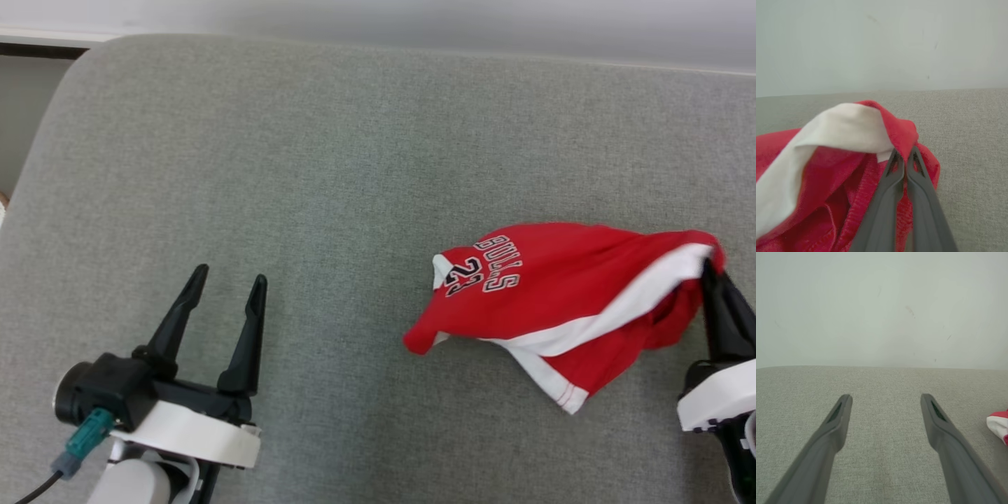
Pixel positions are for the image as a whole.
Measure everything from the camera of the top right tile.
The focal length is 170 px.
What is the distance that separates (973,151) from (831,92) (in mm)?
627

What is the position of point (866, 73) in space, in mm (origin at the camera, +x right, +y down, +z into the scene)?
(-51, -173, 584)

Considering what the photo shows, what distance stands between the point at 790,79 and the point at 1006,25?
0.738 metres

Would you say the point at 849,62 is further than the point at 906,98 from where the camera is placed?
Yes

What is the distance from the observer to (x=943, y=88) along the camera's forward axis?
1.727 feet

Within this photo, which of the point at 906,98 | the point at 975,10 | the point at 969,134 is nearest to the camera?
the point at 969,134

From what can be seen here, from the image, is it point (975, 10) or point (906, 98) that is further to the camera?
point (975, 10)

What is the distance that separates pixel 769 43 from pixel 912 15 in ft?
1.638

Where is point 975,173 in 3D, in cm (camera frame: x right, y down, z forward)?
(8.0, 4.1, 13.8)

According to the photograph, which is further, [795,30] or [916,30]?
[795,30]

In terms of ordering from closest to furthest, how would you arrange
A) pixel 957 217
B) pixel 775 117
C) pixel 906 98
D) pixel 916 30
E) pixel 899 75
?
pixel 957 217 < pixel 906 98 < pixel 775 117 < pixel 916 30 < pixel 899 75

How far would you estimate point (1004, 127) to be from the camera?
0.171 m

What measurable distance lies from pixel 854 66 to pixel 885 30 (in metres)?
0.159

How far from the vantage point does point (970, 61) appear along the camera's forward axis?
44.3 centimetres

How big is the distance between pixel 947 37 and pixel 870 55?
231 millimetres

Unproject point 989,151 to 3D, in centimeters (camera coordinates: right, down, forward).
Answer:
(10.3, 2.4, 15.1)

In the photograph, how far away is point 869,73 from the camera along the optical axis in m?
0.578

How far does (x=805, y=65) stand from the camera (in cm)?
64.1

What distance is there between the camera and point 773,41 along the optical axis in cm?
61.4

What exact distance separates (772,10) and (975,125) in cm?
65.3

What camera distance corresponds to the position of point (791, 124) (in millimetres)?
278

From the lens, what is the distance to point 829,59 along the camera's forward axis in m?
0.589

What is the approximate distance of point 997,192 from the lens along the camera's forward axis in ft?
0.396
